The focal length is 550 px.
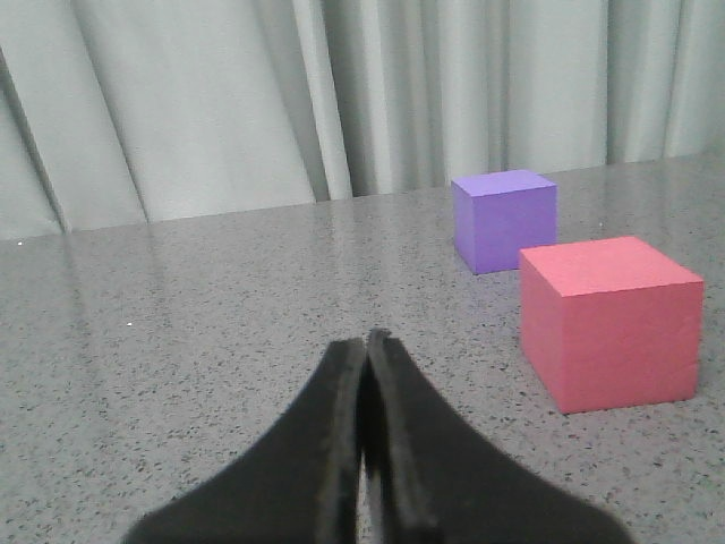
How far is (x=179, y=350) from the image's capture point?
348mm

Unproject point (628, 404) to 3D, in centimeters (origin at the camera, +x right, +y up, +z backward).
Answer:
(11.8, -7.0, -24.9)

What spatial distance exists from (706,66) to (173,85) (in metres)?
0.60

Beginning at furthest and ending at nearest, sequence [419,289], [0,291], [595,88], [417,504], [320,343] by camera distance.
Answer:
[595,88] → [0,291] → [419,289] → [320,343] → [417,504]

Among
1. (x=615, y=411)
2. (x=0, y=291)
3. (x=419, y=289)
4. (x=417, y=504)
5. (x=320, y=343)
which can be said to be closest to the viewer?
(x=417, y=504)

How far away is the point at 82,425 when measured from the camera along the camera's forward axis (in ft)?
0.94

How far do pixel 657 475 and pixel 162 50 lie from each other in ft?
1.93

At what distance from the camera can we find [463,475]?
68 mm

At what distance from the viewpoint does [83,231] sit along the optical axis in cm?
64.6

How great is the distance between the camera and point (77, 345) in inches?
14.68

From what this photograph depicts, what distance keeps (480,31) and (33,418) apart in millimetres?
552

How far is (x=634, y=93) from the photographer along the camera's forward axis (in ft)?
2.13

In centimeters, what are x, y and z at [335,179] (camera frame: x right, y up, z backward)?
(-3.3, 8.0, -65.9)

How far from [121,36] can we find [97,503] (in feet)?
1.68

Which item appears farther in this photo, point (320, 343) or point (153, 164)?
point (153, 164)

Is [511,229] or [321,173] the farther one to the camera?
[321,173]

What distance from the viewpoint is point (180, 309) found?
0.41m

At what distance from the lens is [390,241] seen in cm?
49.6

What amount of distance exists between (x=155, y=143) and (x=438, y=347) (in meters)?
0.46

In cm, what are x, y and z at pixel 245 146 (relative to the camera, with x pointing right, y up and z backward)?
(-13.5, 11.4, -63.6)

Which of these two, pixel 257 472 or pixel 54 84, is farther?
pixel 54 84

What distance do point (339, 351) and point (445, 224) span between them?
0.43 metres

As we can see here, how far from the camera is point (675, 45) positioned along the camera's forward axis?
24.95 inches
